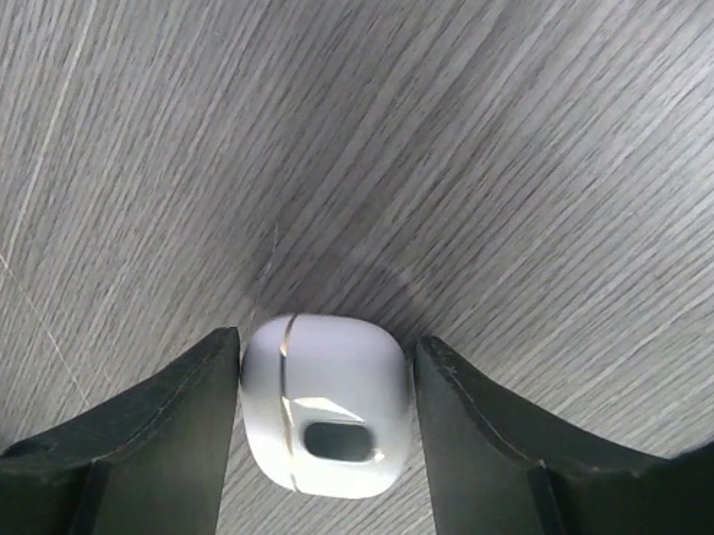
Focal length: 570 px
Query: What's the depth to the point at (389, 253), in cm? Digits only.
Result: 14.2
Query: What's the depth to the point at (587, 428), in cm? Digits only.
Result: 14.9
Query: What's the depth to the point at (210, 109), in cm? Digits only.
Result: 13.8
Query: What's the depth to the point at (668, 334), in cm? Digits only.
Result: 13.4
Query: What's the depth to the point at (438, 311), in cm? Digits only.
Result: 14.5
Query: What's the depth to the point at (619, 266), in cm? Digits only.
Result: 13.0
